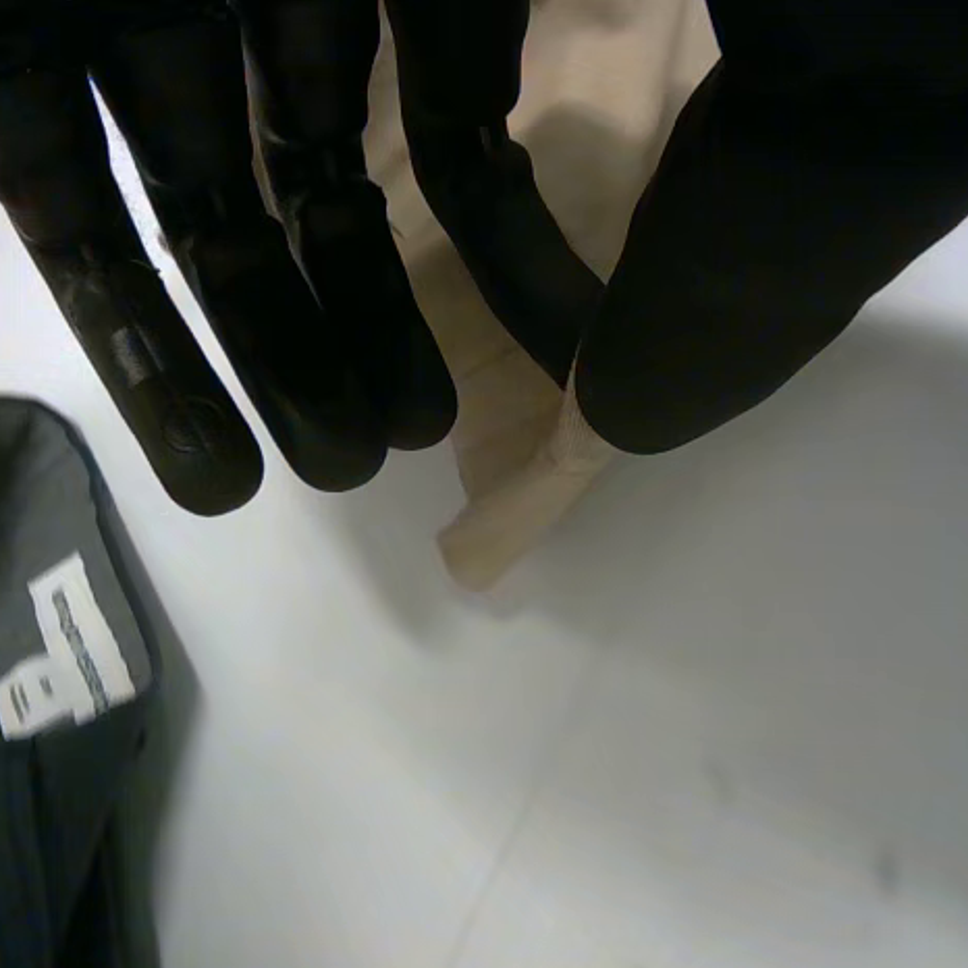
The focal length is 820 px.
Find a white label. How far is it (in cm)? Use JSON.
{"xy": [82, 647], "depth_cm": 20.8}
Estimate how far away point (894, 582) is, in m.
0.129
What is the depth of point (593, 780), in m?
0.140
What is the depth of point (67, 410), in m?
0.294
